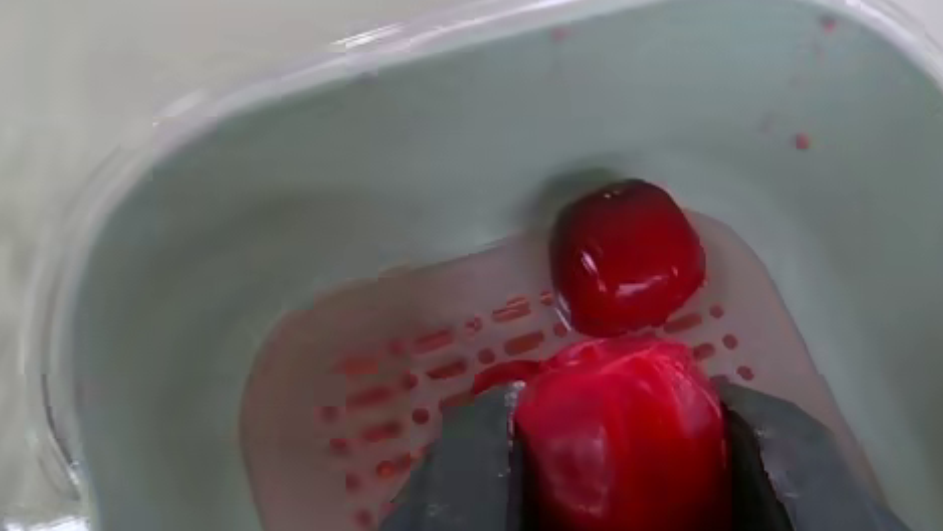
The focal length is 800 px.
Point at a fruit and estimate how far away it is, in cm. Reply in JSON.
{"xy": [626, 252], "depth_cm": 16.1}
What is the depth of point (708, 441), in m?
0.079
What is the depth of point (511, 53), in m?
0.122
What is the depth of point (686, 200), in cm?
17.9
